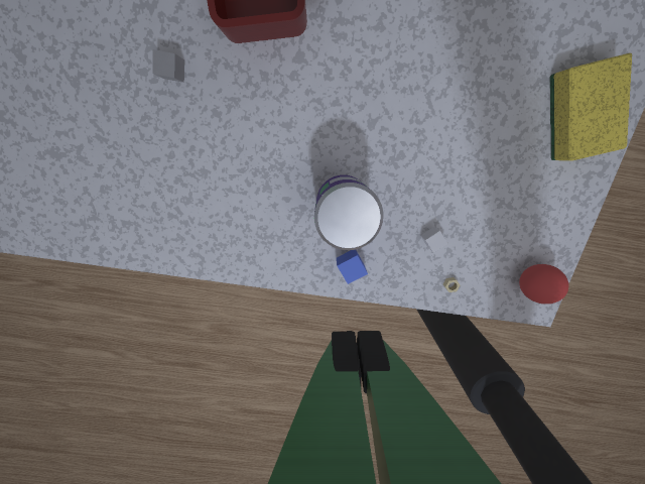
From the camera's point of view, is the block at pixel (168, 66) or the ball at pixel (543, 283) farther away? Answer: the ball
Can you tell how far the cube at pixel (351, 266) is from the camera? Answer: 0.413 m
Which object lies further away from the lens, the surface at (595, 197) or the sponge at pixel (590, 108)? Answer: the surface at (595, 197)
